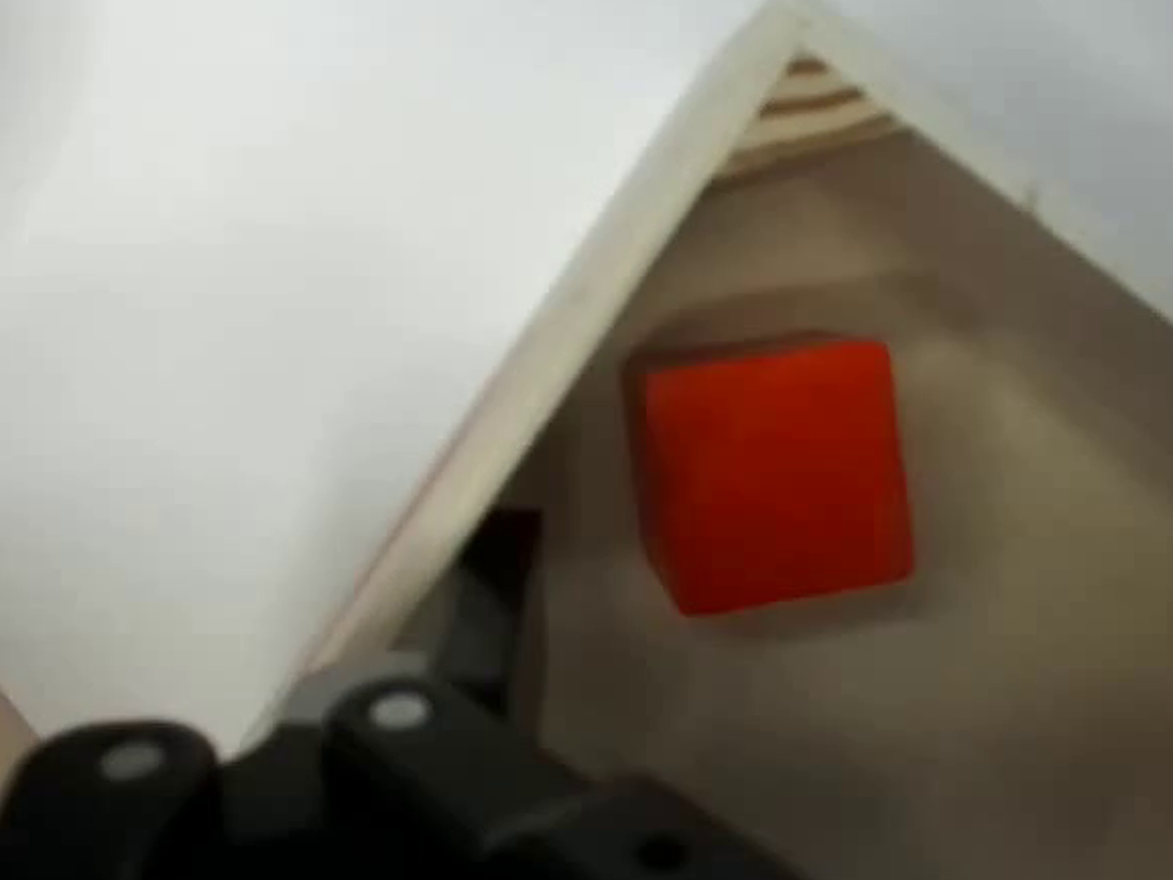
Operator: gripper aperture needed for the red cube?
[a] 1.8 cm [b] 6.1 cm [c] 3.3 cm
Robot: [c] 3.3 cm
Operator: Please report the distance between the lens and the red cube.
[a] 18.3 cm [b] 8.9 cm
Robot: [a] 18.3 cm
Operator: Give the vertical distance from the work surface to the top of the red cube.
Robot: 2.6 cm
